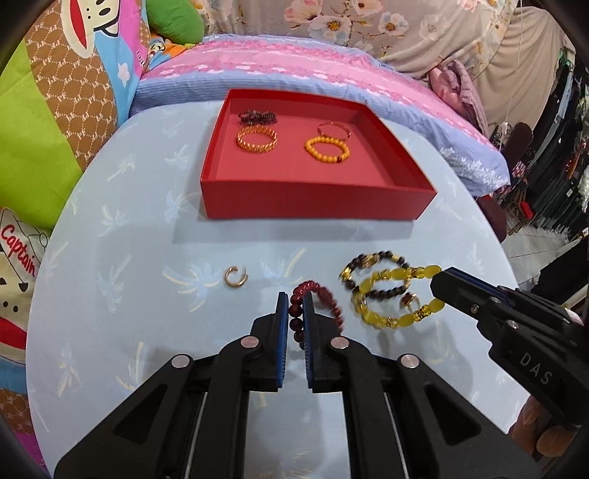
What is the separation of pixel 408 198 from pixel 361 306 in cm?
12.1

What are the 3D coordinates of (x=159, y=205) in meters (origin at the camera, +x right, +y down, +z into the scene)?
(-0.142, -0.036, 0.206)

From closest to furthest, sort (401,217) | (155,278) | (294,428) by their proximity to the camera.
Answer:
(294,428)
(155,278)
(401,217)

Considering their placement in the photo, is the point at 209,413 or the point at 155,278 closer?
the point at 209,413

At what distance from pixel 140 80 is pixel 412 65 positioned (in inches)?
50.73

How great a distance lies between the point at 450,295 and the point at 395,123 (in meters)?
0.478

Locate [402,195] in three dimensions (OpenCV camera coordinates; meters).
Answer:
(0.110, -0.045, 0.208)

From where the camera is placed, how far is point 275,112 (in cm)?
34.3

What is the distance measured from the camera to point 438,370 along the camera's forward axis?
15.4cm

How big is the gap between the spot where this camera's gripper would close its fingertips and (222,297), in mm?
69

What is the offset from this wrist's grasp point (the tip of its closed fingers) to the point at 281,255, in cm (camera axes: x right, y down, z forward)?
(-1.1, -2.0, 6.8)

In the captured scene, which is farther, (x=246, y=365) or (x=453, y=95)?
(x=453, y=95)

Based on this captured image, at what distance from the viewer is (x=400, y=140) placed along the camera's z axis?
0.387 metres

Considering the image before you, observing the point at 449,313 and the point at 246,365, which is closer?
the point at 246,365

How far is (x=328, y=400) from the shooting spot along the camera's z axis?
135 millimetres

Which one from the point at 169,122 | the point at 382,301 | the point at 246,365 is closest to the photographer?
the point at 246,365

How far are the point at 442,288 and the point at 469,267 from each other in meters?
0.174

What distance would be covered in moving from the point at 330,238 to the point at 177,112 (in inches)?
13.98

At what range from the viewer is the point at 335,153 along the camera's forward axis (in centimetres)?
30.5

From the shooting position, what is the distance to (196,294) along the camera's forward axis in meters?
0.165

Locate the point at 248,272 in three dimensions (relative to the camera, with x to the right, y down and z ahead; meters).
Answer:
(-0.038, 0.028, 0.185)

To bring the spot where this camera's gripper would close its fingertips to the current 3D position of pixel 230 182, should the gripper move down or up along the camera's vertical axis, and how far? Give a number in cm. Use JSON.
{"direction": "up", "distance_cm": 8.0}

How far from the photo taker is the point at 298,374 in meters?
0.145

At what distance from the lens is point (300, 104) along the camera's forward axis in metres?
0.338

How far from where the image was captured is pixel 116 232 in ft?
0.585

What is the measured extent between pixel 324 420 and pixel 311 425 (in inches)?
0.42

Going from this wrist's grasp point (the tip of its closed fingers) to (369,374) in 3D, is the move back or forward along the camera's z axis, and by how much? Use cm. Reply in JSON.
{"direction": "back", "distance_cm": 7.0}
